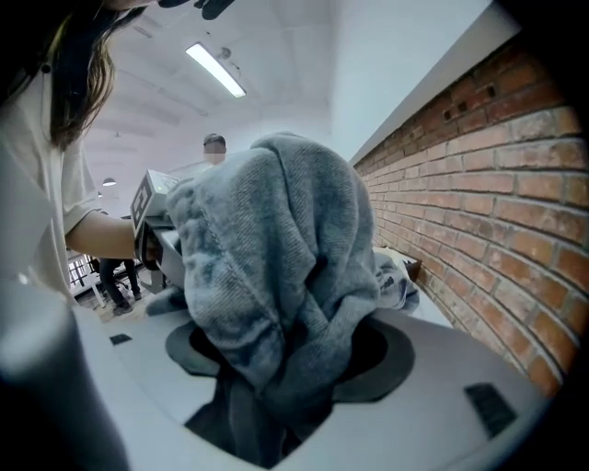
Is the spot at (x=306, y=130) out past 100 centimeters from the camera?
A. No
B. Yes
B.
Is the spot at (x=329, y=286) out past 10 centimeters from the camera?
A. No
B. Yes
A.
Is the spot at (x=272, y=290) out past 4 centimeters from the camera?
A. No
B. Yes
B.
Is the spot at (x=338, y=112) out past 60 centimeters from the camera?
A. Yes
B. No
A.
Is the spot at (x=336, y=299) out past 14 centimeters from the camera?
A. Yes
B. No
B.
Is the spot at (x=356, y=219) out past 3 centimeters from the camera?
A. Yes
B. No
A.
